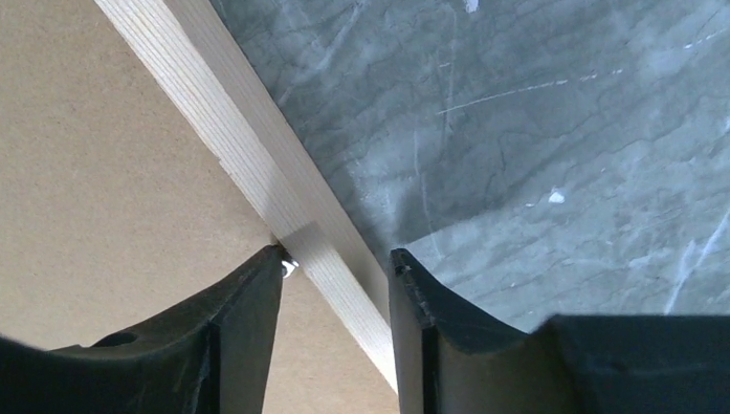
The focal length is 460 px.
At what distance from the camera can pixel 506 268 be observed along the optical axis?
6.36 inches

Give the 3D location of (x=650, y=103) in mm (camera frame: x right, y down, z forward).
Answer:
(77, -28, 123)

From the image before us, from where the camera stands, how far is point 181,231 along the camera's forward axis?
15.0 centimetres

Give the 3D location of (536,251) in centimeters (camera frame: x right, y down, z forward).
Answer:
(5.8, 1.5, 15.6)

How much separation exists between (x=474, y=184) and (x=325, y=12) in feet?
0.222

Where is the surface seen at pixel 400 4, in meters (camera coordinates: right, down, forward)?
(0.009, -0.051, 0.114)

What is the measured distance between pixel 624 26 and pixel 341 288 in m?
0.107

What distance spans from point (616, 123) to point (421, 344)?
0.297ft

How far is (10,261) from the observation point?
0.167 m

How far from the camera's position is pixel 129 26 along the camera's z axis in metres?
0.103

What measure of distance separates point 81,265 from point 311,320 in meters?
0.088

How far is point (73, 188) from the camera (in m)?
0.143

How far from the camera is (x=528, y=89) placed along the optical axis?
0.124 metres

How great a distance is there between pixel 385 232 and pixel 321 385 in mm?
81

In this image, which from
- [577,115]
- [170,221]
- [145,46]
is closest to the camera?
[145,46]

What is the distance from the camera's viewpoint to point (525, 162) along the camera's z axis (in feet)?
0.449

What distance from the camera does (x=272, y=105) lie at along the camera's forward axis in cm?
13.1

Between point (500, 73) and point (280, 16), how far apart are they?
2.38 inches

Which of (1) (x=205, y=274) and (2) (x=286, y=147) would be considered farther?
(1) (x=205, y=274)

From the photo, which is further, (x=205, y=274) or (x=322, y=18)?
(x=205, y=274)

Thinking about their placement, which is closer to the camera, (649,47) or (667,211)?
(649,47)

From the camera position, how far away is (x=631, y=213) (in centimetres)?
14.4

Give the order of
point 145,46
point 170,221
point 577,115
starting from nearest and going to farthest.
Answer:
point 145,46
point 577,115
point 170,221
